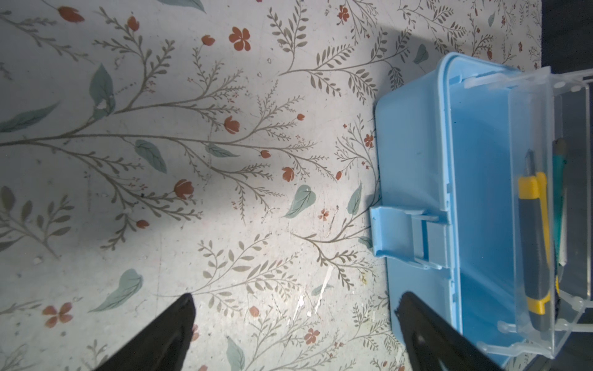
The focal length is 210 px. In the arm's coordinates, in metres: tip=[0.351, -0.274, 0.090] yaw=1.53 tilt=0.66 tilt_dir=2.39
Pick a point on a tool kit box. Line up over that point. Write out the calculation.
Tool kit box: pixel (449, 215)
Going straight down, the gripper lands at: (250, 258)
Error right in the picture: about 0.132 m
Error up in the picture: about 0.029 m
Picture right, in the arm's axes = (cos(yaw), sin(yaw)) = (cos(1.53), sin(1.53)) = (0.041, 0.999)
Picture up, in the arm's axes = (-sin(yaw), cos(yaw)) = (-0.999, 0.041)
Move = error right * picture right + error up * picture up = 0.132 * (0.041, 0.999) + 0.029 * (-0.999, 0.041) = (-0.024, 0.133) m
Goal = tip + move = (0.351, -0.274) + (-0.024, 0.133) = (0.327, -0.141) m
Distance to move = sqrt((-0.024)^2 + 0.133^2) = 0.135 m
Lined up before the move (within 0.02 m)? 0.135 >= 0.02, so no
